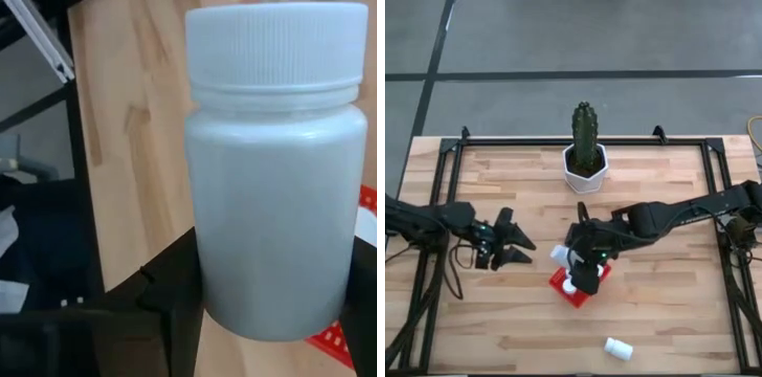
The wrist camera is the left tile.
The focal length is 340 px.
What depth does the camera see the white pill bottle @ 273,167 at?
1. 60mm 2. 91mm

1

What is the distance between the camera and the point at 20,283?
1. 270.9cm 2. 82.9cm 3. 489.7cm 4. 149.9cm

2

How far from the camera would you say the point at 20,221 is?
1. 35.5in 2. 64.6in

1

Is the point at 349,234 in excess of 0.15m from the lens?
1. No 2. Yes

1

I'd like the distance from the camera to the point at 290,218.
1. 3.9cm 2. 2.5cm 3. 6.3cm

3

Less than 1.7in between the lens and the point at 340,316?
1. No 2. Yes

1

